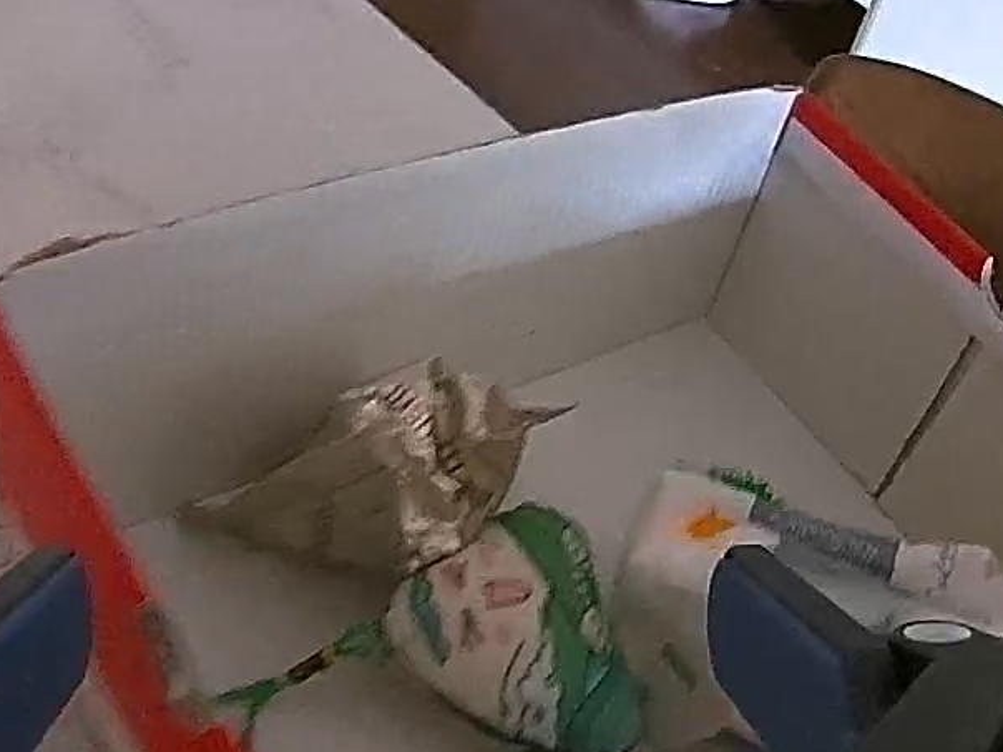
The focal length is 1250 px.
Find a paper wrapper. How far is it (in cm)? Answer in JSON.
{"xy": [401, 478], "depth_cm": 32.0}
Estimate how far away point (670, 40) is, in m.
2.223
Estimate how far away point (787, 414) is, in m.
0.441
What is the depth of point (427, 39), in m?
2.086
